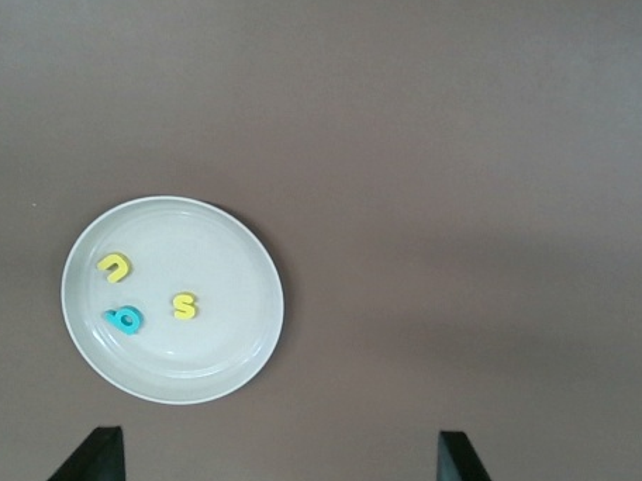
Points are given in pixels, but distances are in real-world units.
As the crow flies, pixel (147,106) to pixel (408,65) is 9 inches.
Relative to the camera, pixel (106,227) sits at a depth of 19 inches.
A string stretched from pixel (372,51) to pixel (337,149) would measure 3 inches.
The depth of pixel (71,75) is 18 inches.
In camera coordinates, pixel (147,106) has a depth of 19 inches.
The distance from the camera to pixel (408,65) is 18 inches.
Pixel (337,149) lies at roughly 19 inches from the camera.
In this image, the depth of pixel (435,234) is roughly 20 inches.
